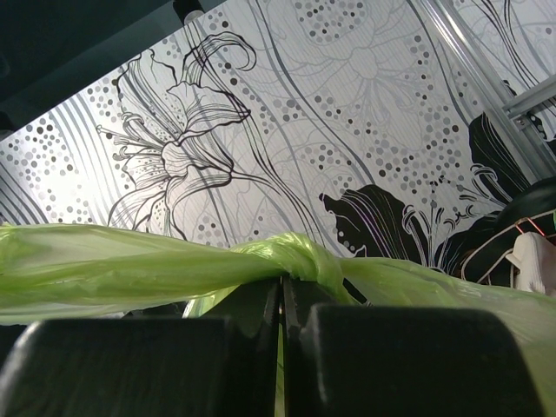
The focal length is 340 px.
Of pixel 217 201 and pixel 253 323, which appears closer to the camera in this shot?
pixel 253 323

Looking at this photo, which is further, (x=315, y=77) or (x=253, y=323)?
(x=315, y=77)

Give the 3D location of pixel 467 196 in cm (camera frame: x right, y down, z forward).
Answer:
(39.9, -3.5, 71.0)

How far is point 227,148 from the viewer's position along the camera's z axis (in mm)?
721

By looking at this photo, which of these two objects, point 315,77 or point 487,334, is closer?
point 487,334

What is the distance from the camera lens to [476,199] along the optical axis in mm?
709

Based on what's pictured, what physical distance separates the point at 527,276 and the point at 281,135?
1.624 ft

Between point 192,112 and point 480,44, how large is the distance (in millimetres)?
605

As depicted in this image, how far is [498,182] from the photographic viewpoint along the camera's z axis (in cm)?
70.9

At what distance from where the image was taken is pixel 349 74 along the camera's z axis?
0.719 meters

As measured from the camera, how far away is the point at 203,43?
0.731 metres

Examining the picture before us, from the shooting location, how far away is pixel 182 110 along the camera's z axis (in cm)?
72.7

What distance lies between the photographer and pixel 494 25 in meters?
0.615

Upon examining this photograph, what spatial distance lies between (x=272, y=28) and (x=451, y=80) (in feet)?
1.314

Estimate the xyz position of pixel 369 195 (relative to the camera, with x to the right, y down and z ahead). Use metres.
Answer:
(0.191, -0.039, 0.714)

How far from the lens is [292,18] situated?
72.6 cm

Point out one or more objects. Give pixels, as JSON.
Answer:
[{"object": "knot-like twist", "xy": [300, 254]}, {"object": "trash bag", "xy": [130, 274]}]

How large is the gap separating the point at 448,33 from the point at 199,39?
52.8 centimetres
